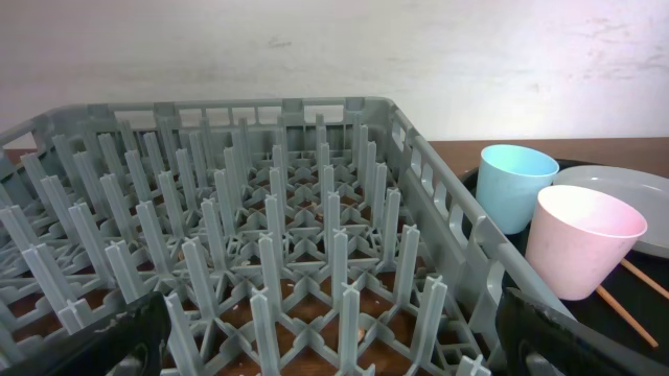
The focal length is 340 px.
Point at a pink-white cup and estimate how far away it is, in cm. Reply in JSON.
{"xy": [562, 260], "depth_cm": 29.5}
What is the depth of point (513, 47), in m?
0.569
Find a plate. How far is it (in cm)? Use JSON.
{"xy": [638, 187], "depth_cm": 47.0}
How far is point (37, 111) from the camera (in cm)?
57.3
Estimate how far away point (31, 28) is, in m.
0.516
